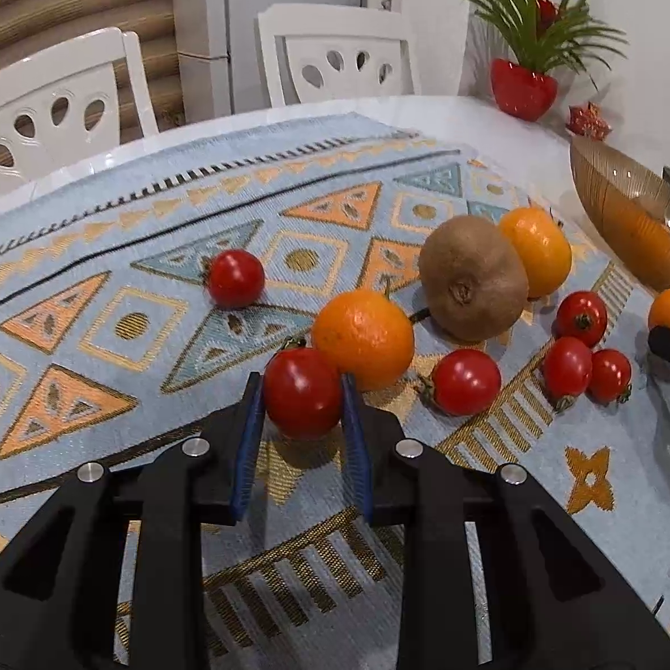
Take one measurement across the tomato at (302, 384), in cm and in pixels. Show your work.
Actual size ≈ 3.1 cm
Endpoints: (302, 348), (302, 439)
Size in pixels = 439 - 348 = 91 px
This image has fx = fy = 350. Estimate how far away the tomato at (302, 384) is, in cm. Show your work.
Distance from the camera = focal length × actual size / size in pixels = 350 × 3.1 / 91 = 11.9 cm
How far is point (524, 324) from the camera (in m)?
0.169
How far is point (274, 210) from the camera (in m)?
0.229
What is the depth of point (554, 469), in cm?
11.1
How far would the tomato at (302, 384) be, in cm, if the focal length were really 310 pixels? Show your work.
Distance from the camera = focal length × actual size / size in pixels = 310 × 3.1 / 91 = 10.6 cm
